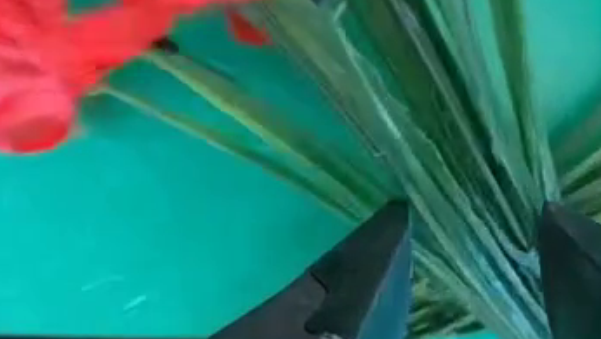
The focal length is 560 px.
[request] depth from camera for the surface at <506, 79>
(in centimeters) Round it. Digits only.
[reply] 12
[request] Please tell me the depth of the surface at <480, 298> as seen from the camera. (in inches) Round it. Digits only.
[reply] 5
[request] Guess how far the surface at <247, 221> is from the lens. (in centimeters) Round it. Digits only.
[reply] 14
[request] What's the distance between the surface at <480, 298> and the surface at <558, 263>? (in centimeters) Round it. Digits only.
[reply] 5
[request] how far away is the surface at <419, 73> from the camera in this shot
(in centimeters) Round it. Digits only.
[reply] 12
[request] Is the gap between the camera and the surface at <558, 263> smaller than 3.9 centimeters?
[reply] no
